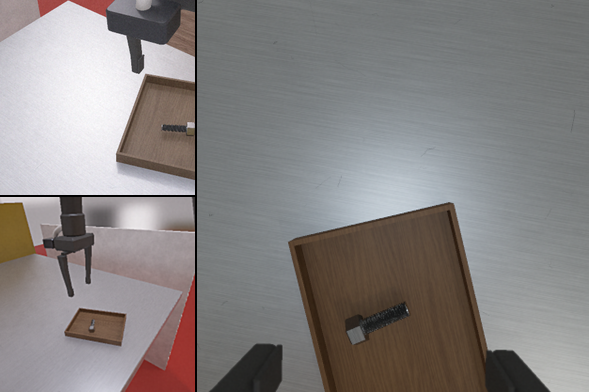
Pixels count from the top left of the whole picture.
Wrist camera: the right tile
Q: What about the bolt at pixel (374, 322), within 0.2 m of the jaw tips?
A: Yes.
